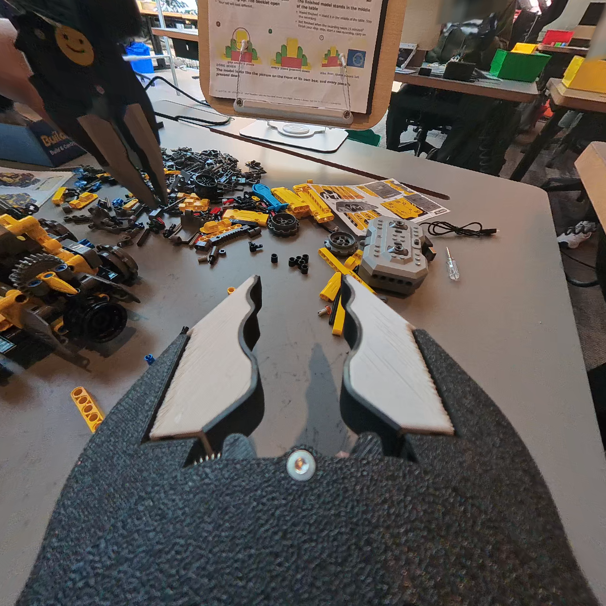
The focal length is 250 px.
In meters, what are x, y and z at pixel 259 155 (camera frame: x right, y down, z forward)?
(-0.085, -0.287, 0.493)

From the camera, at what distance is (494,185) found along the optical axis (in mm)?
474

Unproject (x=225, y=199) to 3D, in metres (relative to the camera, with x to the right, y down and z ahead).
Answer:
(-0.110, -0.147, 0.361)

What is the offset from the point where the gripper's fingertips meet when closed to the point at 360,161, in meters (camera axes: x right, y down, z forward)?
(0.115, -0.268, 0.355)

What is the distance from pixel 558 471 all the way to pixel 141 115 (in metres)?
0.468

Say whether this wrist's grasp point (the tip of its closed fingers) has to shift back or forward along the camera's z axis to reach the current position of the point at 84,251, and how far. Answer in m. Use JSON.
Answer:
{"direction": "forward", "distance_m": 0.039}

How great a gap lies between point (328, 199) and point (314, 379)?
0.262 meters

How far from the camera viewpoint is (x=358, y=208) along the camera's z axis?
0.370 meters

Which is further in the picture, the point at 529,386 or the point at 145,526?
the point at 529,386

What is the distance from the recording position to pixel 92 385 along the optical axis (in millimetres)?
181

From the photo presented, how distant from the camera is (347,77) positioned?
44.3 cm

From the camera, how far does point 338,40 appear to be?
1.412 feet

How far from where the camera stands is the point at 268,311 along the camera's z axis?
23.8 cm

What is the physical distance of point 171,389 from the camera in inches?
2.82

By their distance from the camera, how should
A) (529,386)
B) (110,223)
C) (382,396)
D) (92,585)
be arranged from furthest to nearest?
(110,223)
(529,386)
(382,396)
(92,585)

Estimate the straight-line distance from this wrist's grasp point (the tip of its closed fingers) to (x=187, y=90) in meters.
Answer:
4.915

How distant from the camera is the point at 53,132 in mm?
384

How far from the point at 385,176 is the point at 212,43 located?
1.217 ft

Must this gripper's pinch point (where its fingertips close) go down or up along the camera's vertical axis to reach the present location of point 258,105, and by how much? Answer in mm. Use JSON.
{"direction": "up", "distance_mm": 331}

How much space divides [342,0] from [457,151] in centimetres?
183.8

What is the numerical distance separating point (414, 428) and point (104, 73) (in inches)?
14.40

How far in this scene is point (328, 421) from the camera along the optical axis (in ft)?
0.577

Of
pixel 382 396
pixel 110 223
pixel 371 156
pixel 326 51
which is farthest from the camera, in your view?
pixel 371 156

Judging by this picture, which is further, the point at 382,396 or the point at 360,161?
the point at 360,161

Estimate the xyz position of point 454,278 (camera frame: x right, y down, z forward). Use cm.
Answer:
(17.0, -2.7, 28.4)

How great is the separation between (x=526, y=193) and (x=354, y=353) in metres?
0.576
